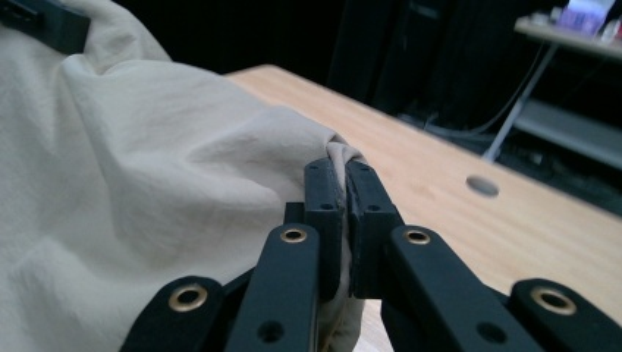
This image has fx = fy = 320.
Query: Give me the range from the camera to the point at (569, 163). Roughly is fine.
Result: 1.94 metres
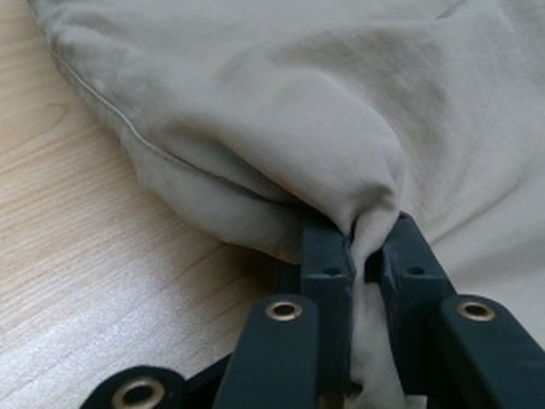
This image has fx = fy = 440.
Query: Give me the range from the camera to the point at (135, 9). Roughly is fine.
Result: 0.17 metres
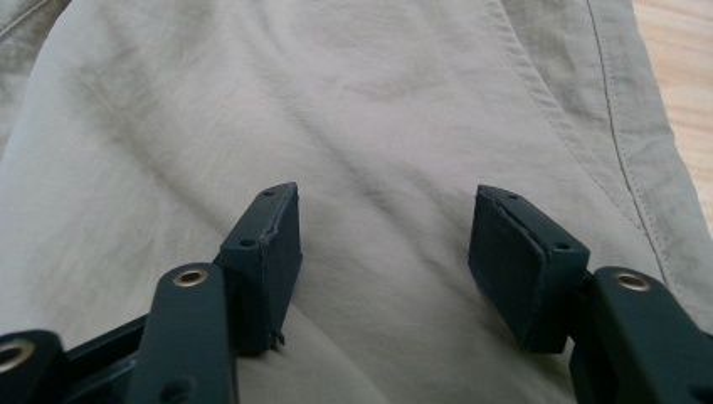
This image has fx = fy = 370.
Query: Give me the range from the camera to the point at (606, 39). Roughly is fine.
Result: 0.16 metres
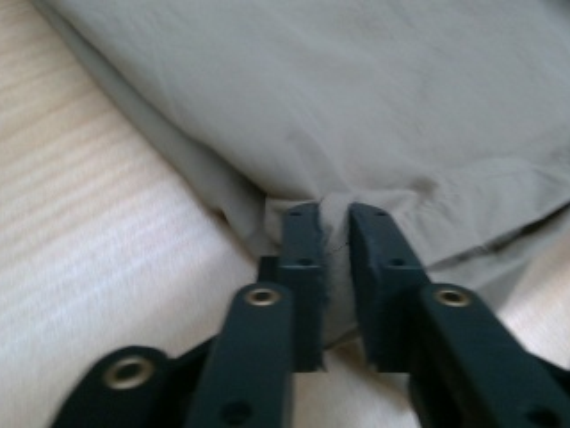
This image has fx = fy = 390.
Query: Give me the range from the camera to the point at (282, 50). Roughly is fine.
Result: 0.16 metres
